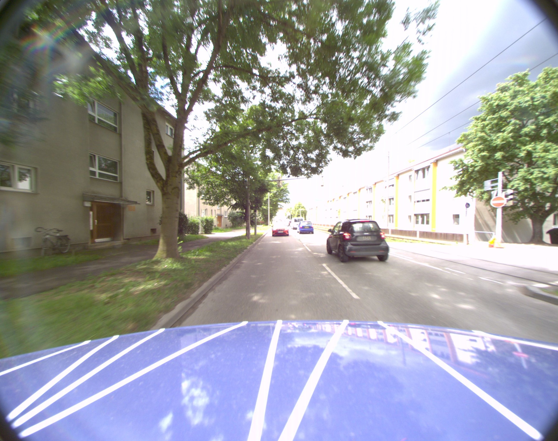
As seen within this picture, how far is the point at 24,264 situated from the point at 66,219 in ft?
8.23

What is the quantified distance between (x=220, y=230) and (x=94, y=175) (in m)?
17.2

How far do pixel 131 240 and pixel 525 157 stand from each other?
24.8m

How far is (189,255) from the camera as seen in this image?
8470mm

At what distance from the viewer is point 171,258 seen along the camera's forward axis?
6.04 meters

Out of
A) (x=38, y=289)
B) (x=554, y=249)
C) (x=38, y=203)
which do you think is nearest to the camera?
(x=38, y=289)

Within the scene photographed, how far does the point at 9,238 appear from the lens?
686cm

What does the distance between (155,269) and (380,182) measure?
34861mm

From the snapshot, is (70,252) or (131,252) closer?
(70,252)

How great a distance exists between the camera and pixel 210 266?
21.0 ft

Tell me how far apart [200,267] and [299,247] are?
6.72 meters

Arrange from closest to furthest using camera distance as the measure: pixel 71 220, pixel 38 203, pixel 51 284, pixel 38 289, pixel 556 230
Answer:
pixel 38 289 < pixel 51 284 < pixel 38 203 < pixel 71 220 < pixel 556 230

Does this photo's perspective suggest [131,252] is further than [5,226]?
Yes

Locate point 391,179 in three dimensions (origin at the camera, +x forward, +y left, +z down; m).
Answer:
(28.87, -16.38, -6.37)

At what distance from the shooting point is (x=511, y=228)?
16.8 m

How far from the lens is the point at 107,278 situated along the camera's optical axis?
17.6 feet

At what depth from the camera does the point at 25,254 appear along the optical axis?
7.29 m

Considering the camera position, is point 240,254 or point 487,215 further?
point 487,215

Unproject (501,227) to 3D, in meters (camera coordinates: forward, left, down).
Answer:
(16.82, -18.96, 0.40)

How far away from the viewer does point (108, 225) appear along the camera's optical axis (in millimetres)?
10892

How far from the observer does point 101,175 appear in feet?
33.4

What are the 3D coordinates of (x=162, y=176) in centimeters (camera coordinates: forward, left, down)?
(604, 361, -144)

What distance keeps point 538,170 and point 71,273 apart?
22.3 meters
